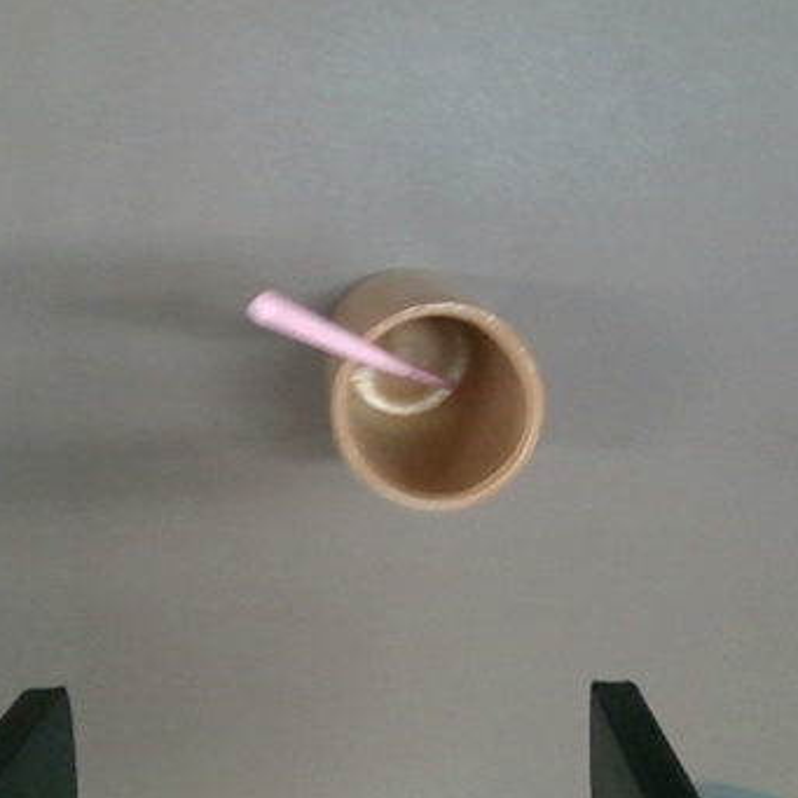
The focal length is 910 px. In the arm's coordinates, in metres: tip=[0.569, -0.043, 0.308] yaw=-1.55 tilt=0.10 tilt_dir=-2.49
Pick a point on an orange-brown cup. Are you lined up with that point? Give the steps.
Orange-brown cup: at (436, 450)
Where the gripper would land: (330, 415)
Offset right in the image ≈ 0.049 m
Offset up in the image ≈ -0.028 m
Image right, in the arm's axes = (cos(yaw), sin(yaw)) = (cos(-1.55), sin(-1.55)) = (0.021, -1.000)
Image up, in the arm's axes = (-sin(yaw), cos(yaw)) = (1.000, 0.021)
Move = offset right * image right + offset up * image up = 0.049 * (0.021, -1.000) + (-0.028) * (1.000, 0.021) = (-0.027, -0.050) m
Goal = tip + move = (0.569, -0.043) + (-0.027, -0.050) = (0.542, -0.093) m
Length of the move = sqrt((-0.027)^2 + (-0.050)^2) = 0.057 m
Lined up (within 0.02 m)? 0.057 >= 0.02, so no
